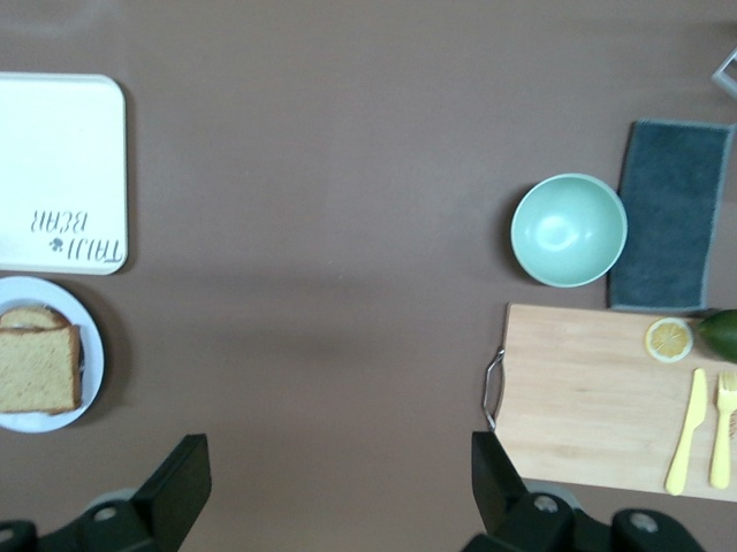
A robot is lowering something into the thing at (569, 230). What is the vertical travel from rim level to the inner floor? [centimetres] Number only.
3.8

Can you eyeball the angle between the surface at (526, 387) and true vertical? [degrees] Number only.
90

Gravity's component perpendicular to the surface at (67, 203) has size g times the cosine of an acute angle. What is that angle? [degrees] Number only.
0

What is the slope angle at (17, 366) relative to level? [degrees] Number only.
15

